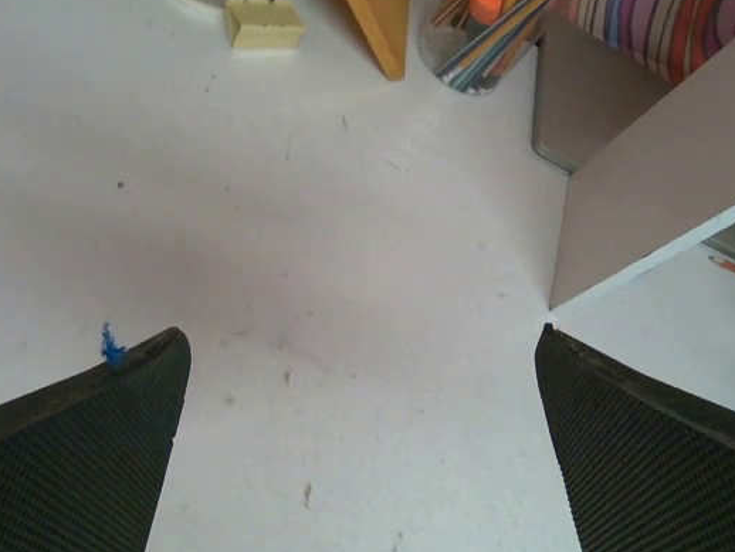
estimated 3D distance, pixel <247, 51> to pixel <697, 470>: 15.8 in.
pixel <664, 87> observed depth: 24.0 in.
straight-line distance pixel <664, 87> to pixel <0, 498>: 27.4 in.
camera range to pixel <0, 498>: 2.9 in.
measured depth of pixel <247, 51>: 15.9 in.
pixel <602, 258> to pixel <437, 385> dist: 5.7 in.
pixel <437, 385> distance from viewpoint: 13.7 in.
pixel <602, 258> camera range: 15.0 in.
